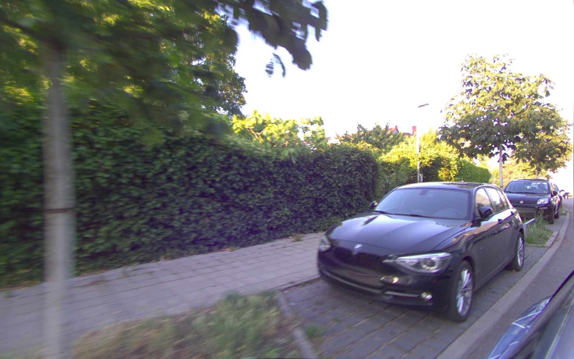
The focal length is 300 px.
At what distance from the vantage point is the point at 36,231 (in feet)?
14.2

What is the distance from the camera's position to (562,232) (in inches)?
322

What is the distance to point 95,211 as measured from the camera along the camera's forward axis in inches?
196

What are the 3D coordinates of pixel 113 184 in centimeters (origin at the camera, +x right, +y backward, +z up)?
(-283, -496, -13)

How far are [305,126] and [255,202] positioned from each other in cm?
322

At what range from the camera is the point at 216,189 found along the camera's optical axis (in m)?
6.24

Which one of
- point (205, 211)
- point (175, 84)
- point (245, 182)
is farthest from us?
point (245, 182)

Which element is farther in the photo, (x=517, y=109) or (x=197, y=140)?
(x=517, y=109)

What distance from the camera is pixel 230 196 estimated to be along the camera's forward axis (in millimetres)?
6433

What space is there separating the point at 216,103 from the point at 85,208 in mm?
3442

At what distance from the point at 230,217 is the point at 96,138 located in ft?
9.56

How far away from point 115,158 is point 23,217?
148 cm

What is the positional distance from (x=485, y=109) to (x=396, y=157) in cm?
537

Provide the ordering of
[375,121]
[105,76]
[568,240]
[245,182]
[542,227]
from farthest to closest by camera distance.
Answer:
[375,121] → [542,227] → [568,240] → [245,182] → [105,76]

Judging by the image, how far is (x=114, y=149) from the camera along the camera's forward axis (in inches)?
187

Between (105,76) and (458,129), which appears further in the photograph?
(458,129)

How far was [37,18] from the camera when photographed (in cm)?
107

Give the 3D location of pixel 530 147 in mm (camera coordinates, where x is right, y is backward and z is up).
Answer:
(12334, -14791, 1349)

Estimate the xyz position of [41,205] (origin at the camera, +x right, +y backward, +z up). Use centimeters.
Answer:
(-349, -429, -41)

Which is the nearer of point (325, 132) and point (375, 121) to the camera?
point (325, 132)

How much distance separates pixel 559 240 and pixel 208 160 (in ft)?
27.3

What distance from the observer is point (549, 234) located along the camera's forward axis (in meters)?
7.28

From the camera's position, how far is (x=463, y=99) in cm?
933
